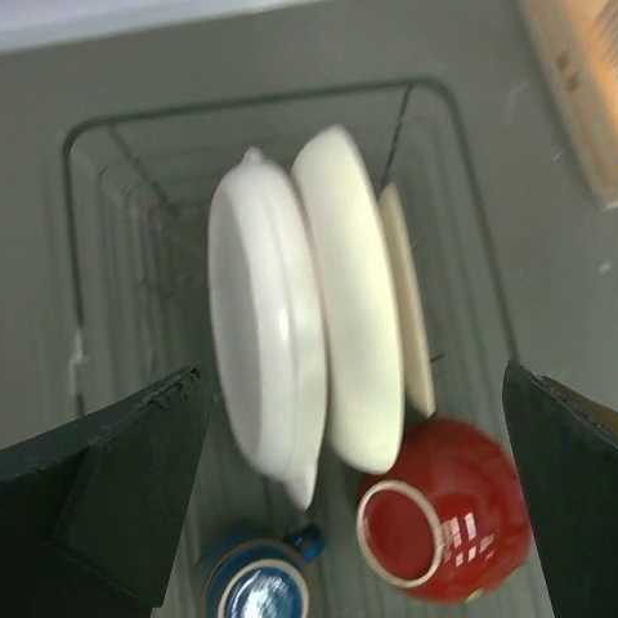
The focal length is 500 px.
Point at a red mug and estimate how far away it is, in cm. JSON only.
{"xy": [448, 515], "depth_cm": 29.3}
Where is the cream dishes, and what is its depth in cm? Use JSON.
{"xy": [318, 322], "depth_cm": 22.5}
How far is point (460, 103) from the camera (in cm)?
44.6
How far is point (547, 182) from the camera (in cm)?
43.5
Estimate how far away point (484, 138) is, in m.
0.44
